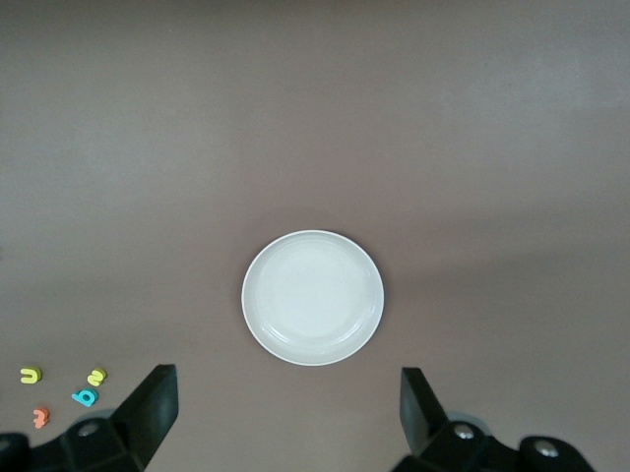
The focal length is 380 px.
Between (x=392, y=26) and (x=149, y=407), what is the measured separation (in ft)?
1.70

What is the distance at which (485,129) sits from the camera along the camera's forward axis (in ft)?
1.69

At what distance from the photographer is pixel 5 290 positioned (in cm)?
55.0

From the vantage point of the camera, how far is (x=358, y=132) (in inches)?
20.26

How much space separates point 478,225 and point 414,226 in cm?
9.1

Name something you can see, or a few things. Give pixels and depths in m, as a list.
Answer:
- beige plate [313,297]: 0.551 m

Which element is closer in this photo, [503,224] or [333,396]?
[503,224]

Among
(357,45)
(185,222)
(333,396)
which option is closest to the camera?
(357,45)

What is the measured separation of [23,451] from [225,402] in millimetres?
526

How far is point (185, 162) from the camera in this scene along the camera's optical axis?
1.706 feet

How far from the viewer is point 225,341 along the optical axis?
56.6 centimetres

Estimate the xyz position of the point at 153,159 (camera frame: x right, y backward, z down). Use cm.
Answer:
(-22.5, -51.9, -10.6)

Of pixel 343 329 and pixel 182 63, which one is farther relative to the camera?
pixel 343 329

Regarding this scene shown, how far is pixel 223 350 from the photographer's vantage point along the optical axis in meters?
0.57

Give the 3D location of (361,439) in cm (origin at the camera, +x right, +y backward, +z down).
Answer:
(7.0, -59.6, 31.8)

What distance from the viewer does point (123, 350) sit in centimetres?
56.8

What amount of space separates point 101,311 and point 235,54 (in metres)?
0.41

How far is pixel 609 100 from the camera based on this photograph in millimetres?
509
